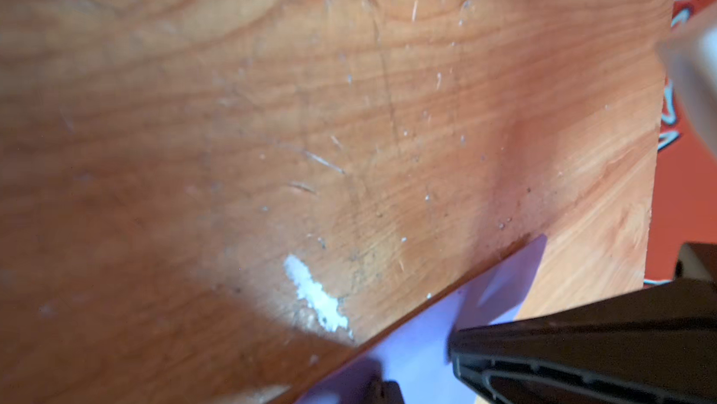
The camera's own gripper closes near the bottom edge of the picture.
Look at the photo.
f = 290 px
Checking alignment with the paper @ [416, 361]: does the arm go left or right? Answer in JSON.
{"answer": "right"}

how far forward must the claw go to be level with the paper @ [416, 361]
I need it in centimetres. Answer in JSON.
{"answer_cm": 1.5}

